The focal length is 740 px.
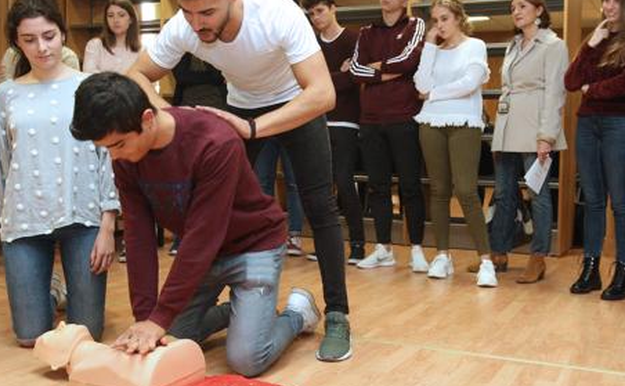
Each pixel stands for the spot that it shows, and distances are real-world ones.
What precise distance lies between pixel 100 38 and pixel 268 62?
274 centimetres

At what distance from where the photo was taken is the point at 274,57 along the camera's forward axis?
212 centimetres

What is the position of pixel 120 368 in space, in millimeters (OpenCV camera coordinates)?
(-456, 418, 1811)

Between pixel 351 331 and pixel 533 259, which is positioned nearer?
pixel 351 331

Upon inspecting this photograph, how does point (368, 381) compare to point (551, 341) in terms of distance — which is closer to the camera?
point (368, 381)

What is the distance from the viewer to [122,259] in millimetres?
3997

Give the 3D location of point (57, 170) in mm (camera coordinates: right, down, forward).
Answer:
(-788, -69, 2343)

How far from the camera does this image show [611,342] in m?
2.44

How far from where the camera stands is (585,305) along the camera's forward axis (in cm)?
300

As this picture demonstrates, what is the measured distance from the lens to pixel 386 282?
3.42 meters

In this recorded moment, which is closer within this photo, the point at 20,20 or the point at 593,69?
the point at 20,20

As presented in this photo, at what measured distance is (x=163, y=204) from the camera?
1933 millimetres

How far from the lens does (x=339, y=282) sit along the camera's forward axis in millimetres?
2321

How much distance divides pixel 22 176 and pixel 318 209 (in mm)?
925

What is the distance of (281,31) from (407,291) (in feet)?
5.17

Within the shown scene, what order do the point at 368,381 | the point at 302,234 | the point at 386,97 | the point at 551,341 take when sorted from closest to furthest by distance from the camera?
the point at 368,381 → the point at 551,341 → the point at 386,97 → the point at 302,234

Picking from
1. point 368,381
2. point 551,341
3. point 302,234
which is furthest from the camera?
point 302,234

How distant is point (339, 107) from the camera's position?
393 cm

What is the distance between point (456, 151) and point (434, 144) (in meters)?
0.12

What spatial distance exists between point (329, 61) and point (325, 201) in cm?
185

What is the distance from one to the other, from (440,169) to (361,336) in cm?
129

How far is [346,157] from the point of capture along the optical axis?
12.6 feet

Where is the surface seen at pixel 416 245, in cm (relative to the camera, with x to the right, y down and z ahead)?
(53, 27, 375)
